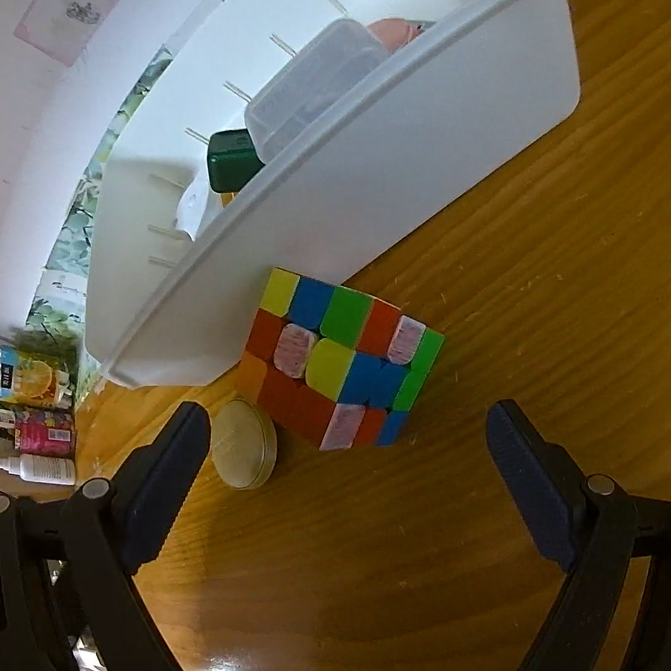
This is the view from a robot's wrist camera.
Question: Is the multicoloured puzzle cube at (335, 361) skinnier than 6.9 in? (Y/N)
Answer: Y

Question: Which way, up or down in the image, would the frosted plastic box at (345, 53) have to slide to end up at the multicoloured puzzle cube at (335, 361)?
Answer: Down

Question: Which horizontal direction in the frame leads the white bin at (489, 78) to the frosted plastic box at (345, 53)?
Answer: Left

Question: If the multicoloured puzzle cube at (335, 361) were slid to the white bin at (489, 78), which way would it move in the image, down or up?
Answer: Up

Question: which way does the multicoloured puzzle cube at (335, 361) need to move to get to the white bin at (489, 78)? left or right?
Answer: Right

